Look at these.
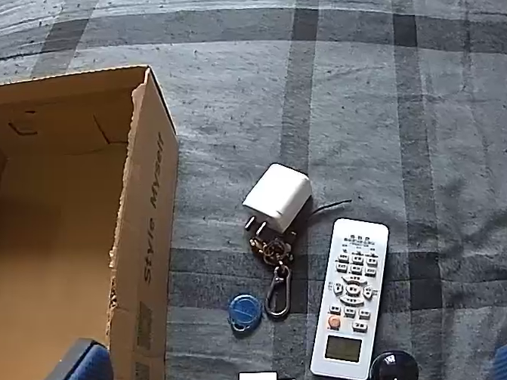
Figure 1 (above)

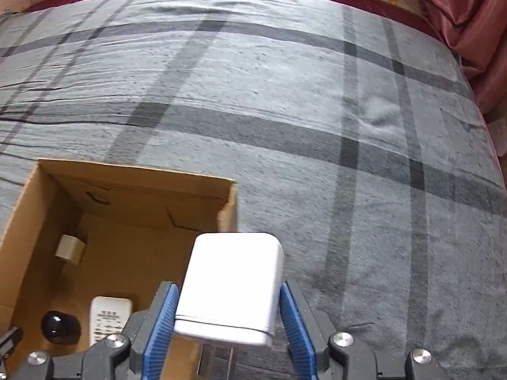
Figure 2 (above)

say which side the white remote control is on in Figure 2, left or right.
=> Left.
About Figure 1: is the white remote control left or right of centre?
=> Right.
